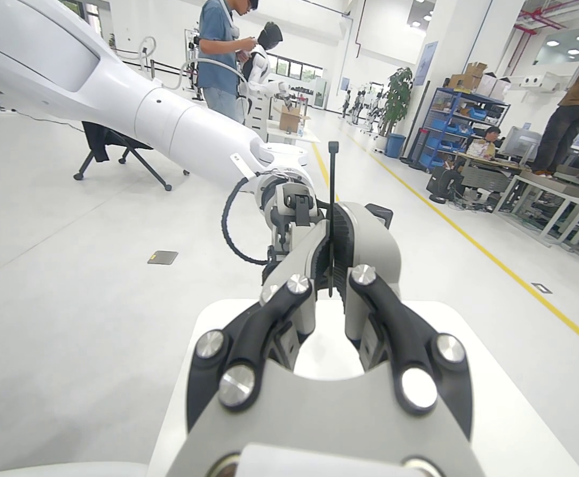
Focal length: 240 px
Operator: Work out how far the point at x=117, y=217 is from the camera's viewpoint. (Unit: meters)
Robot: 1.89
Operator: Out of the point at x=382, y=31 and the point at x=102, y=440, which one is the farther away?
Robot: point at x=382, y=31
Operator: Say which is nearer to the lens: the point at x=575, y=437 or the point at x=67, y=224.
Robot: point at x=575, y=437
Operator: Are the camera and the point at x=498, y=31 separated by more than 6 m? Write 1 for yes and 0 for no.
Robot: 0
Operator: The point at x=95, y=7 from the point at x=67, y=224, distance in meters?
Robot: 6.78
